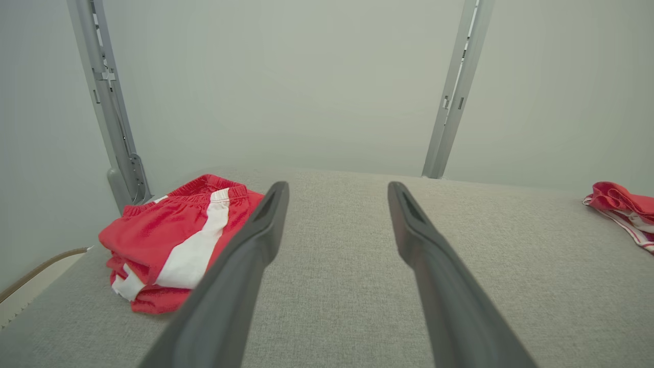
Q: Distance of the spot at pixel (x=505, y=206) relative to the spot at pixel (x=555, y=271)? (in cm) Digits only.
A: 15.2
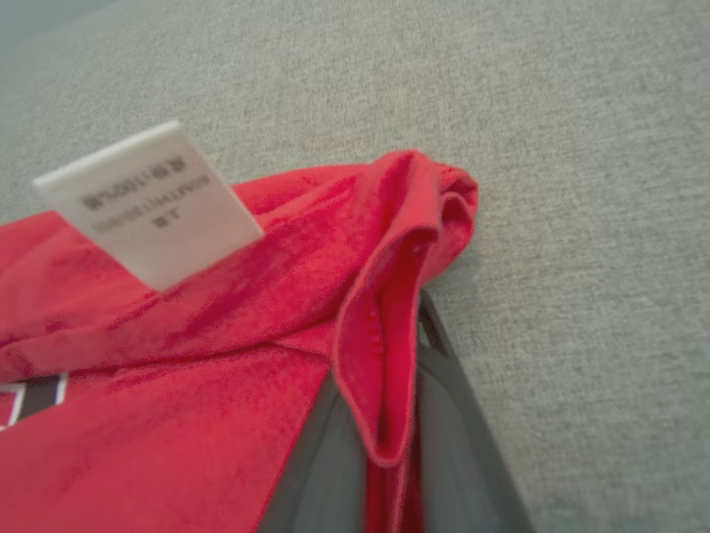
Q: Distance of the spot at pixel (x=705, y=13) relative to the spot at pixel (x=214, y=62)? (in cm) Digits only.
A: 19.9
